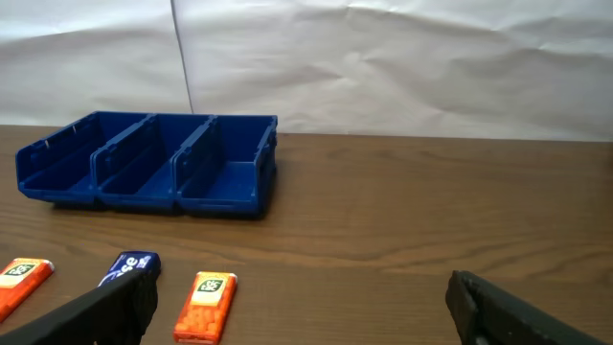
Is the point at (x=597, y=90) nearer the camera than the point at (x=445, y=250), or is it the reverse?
point at (x=445, y=250)
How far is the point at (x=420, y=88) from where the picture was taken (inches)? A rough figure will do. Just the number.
22
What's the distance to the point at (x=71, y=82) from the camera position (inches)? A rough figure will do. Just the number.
24
